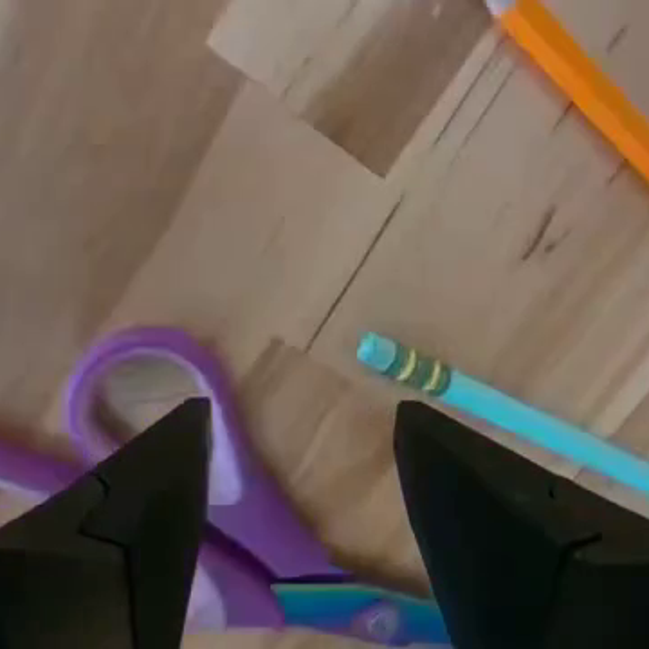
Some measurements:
Q1. Relative to the teal pencil @ (390, 359), is the small purple-handled scissors @ (269, 585) on the left or the right in the image?
A1. Left.

Q2. Compared with the gripper, is the orange pencil @ (534, 27) farther left?
A2. No.

Q3. If someone slid the small purple-handled scissors @ (269, 585) over to the orange pencil @ (534, 27), would it travel up or down in the frame?
A3. Up.

Q4. Hey, in this wrist-cam shot, is the teal pencil @ (390, 359) down or up from the orange pencil @ (534, 27)?
A4. Down.

Q5. Looking at this image, if the gripper moves 0.04 m forward, will the fingertips stop short of the teal pencil @ (390, 359)?
A5. No.

